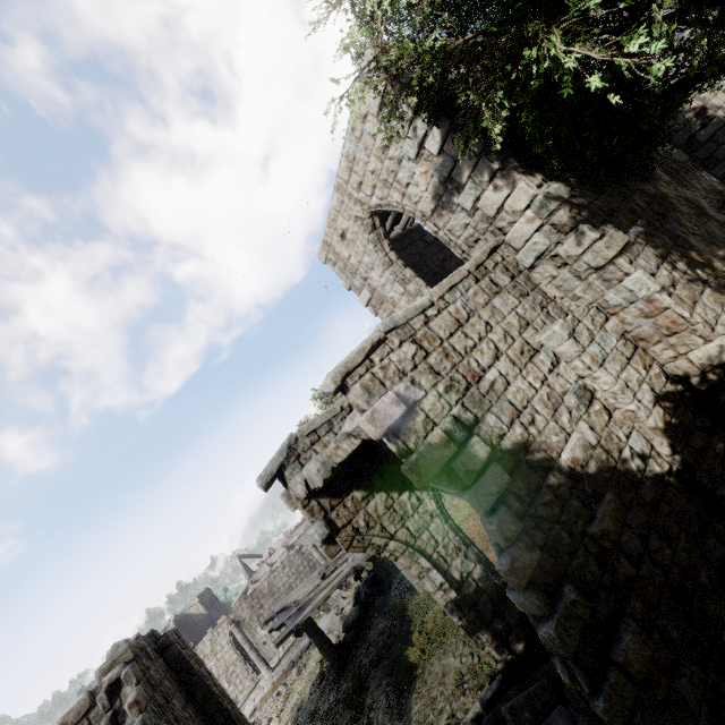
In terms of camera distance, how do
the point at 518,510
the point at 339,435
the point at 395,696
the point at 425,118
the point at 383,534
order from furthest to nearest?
the point at 395,696
the point at 383,534
the point at 425,118
the point at 339,435
the point at 518,510

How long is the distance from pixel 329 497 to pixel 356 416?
2.88m

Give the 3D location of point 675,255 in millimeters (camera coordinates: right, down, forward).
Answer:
(5856, -2001, 6777)

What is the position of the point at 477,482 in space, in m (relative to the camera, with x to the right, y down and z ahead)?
(1.56, 1.63, 4.93)

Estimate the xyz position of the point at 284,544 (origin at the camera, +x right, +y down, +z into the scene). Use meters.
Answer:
(-8.68, 20.33, 40.53)

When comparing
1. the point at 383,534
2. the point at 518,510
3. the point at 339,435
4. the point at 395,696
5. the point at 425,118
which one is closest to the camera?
the point at 518,510

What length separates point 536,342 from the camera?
6578 mm

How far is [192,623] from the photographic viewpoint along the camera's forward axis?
120 ft

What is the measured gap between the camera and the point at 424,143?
24.6ft

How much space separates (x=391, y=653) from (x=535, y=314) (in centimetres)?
1200

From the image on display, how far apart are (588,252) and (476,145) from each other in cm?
283

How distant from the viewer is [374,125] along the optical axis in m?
8.08

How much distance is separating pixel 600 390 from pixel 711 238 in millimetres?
4466

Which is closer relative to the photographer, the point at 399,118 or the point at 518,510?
the point at 518,510

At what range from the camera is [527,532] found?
4.88m

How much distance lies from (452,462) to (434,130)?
6.34m

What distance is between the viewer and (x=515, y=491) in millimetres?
5117

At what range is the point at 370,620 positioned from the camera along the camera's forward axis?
48.9 ft

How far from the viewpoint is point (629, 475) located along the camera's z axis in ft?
18.7

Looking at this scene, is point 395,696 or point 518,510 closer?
point 518,510

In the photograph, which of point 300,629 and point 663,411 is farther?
point 300,629

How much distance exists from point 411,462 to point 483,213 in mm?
5447

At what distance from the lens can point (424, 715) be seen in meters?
8.73
